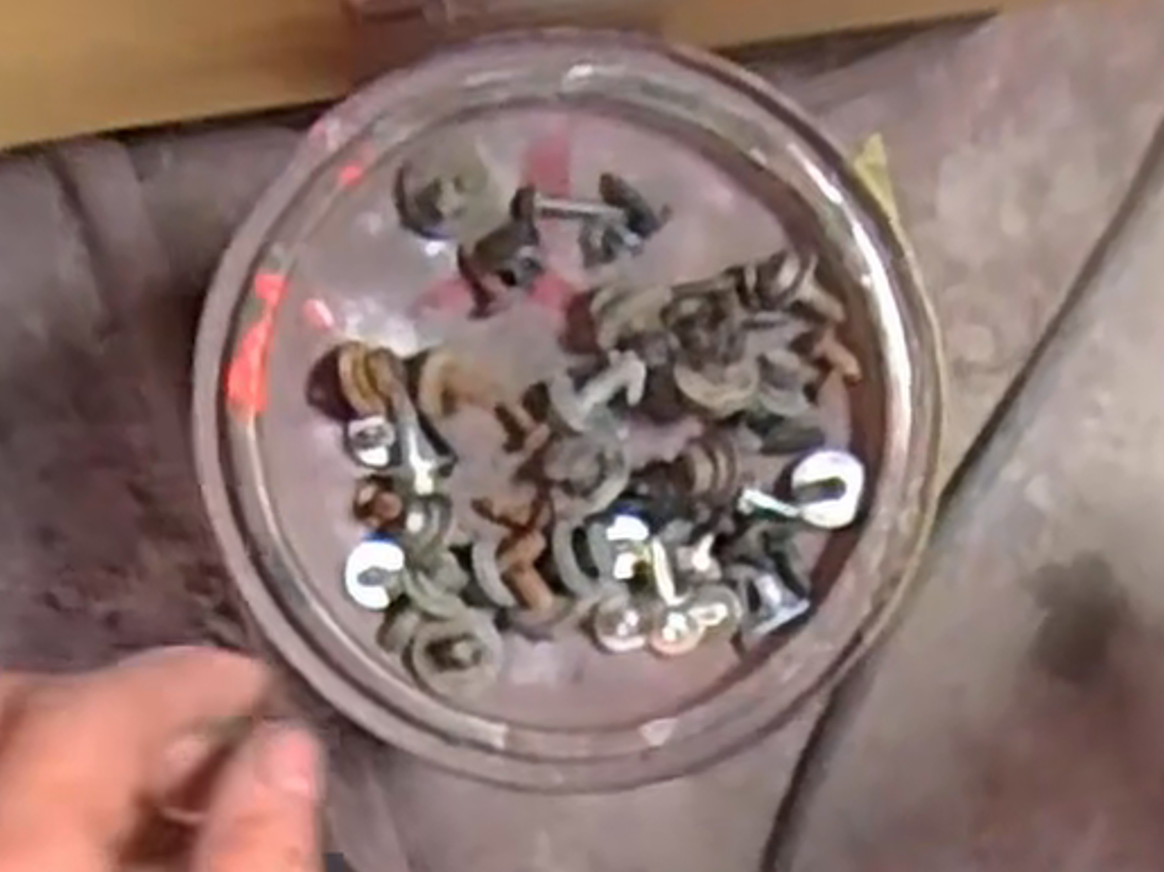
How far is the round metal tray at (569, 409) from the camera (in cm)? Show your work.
Opposite edges: (564, 32), (564, 791)
Actual span ≈ 16.9 cm
Span in pixels = 791 - 32 = 759 px
Focal length ≈ 1710 px
Depth = focal length * actual span / span in pixels = 1710 * 16.9 / 759 = 38.1 cm
